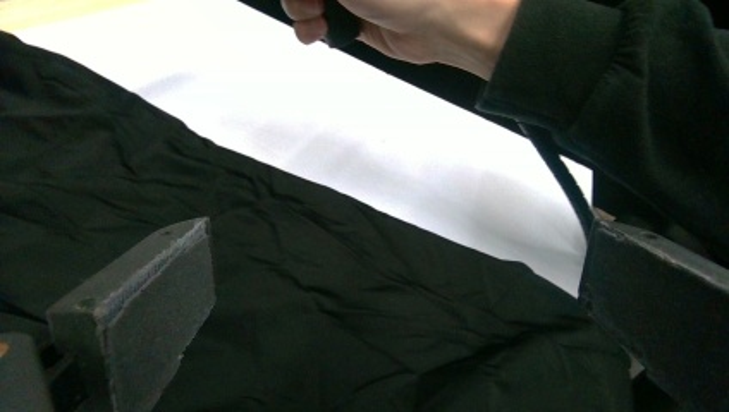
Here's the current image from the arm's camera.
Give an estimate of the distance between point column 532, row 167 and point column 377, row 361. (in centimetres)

Straight line: 26 cm.

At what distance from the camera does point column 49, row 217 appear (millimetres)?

About 194 mm from the camera.

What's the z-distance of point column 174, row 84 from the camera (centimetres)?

I'd estimate 31 cm.

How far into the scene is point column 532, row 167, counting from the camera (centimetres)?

It's roughly 37 cm from the lens.

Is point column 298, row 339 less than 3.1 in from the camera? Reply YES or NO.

NO

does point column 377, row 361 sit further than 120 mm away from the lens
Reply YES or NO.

YES

